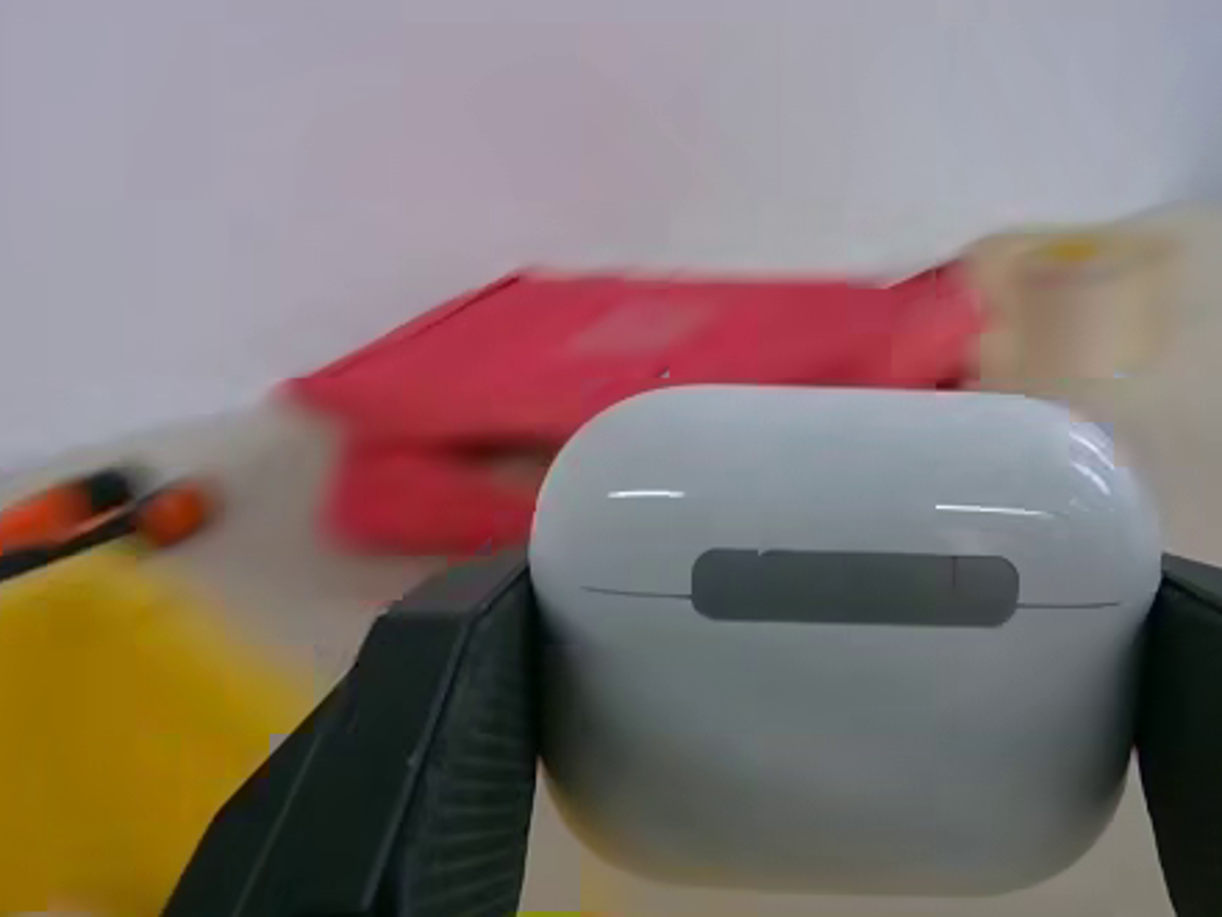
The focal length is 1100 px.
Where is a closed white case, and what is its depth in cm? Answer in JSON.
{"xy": [851, 634], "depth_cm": 8.6}
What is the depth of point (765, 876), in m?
0.091
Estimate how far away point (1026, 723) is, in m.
0.087
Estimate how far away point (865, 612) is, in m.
0.085
